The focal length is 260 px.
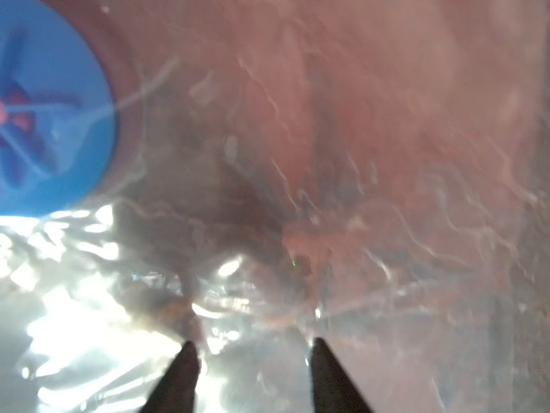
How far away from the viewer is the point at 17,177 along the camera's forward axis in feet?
0.221

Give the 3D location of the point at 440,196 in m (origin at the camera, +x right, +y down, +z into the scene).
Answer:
(0.070, -0.004, 0.119)

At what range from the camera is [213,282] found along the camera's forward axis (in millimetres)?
99

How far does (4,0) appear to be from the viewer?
0.201 feet

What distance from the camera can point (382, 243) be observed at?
116 mm

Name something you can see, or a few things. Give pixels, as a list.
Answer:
- clear vacuum bag [246, 214]

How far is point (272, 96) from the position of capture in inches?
3.51

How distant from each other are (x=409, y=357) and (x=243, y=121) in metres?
0.133

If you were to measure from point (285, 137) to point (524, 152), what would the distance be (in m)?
0.111

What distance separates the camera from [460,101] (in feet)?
0.360

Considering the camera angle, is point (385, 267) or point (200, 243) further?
point (385, 267)

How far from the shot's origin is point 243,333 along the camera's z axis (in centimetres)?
10.9

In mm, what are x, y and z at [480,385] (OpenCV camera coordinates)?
(113, 93, 158)

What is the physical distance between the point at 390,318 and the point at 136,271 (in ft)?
0.368

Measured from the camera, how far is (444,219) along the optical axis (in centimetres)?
12.2

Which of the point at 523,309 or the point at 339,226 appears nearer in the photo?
the point at 339,226

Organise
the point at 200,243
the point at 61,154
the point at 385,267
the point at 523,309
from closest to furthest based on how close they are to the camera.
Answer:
the point at 61,154
the point at 200,243
the point at 385,267
the point at 523,309

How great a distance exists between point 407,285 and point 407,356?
0.125 ft
